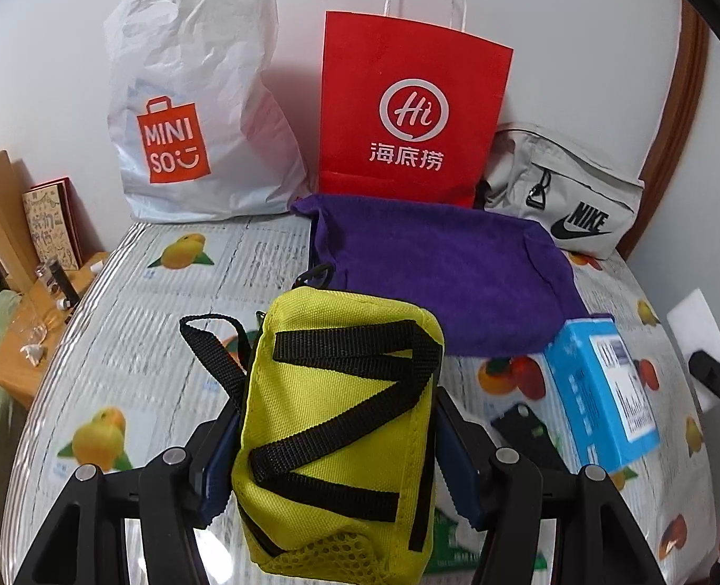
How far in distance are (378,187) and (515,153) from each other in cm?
21.4

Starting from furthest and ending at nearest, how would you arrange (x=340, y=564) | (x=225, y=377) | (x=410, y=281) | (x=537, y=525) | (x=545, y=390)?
(x=410, y=281), (x=545, y=390), (x=225, y=377), (x=340, y=564), (x=537, y=525)

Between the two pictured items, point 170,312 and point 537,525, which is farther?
point 170,312

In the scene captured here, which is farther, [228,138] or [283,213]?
[283,213]

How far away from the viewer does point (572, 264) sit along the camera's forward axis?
18.21 inches

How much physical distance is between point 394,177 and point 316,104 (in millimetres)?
176

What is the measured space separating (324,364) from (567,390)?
0.288m

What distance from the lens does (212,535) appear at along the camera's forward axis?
6.34 inches

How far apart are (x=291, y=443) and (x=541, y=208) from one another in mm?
483

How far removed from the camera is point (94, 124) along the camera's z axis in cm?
38.5

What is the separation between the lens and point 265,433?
9.0cm

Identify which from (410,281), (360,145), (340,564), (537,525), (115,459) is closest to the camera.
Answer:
(537,525)

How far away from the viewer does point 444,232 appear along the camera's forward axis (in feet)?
1.415

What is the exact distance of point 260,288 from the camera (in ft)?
1.069

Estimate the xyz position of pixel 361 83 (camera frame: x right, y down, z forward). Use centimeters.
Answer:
(0.6, -24.9, 32.6)

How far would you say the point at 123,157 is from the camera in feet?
0.986

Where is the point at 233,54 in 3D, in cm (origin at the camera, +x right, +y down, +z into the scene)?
(-11.9, -23.7, 23.6)

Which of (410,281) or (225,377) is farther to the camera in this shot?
(410,281)

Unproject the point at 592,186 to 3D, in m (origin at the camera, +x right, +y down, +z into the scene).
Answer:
(0.380, -0.176, 0.405)

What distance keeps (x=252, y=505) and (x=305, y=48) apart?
20.55 inches

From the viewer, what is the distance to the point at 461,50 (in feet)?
0.952

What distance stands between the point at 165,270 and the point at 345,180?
0.855ft

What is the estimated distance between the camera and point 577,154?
38.5 centimetres
